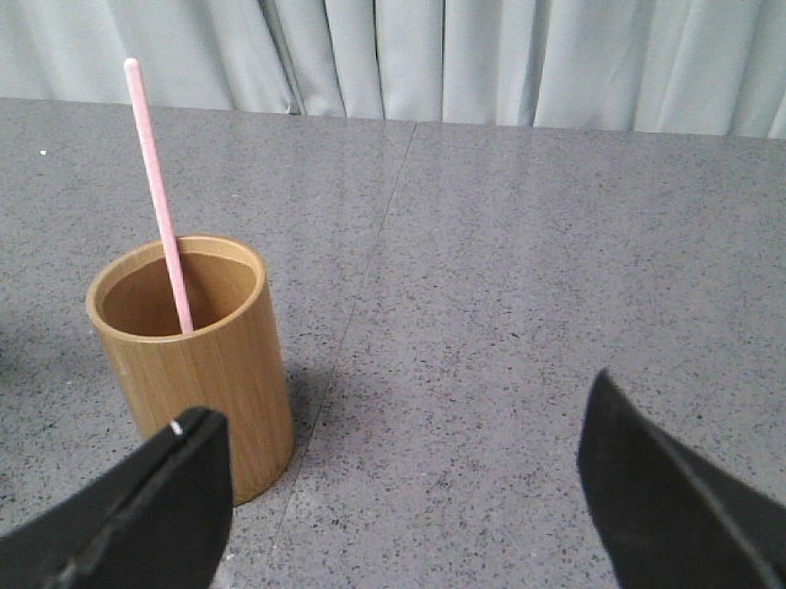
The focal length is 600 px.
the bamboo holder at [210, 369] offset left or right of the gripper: 9 cm left.
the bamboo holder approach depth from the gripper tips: 15 cm.
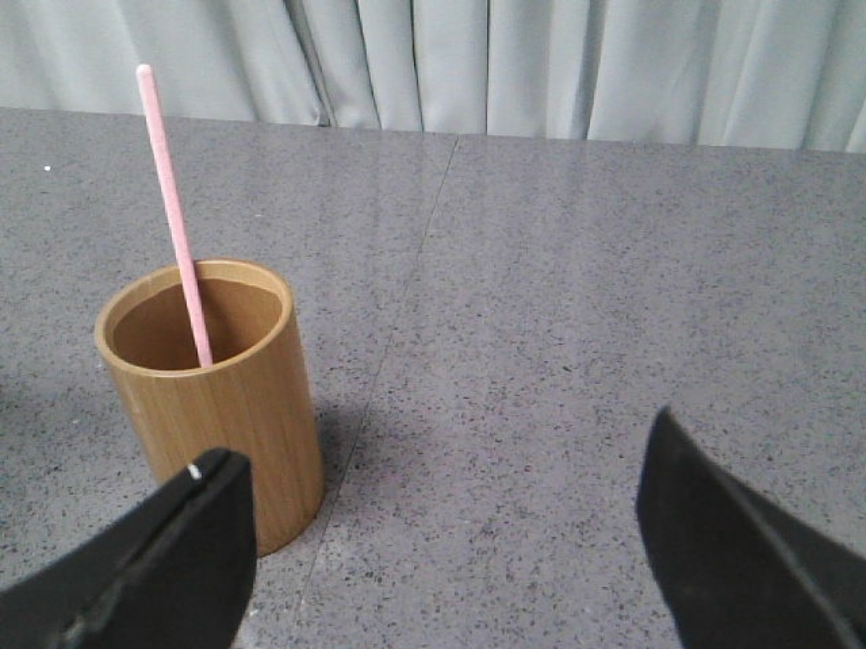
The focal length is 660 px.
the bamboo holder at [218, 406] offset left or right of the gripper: 9 cm left.
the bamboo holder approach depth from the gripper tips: 14 cm.
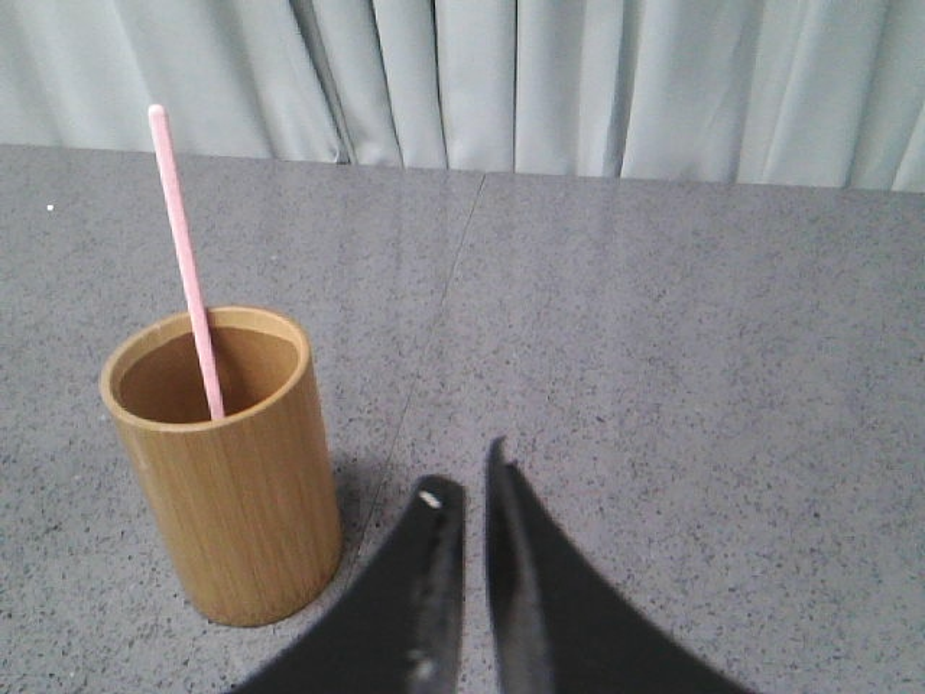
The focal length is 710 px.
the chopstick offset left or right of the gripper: 12 cm left.
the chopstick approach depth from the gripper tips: 20 cm.
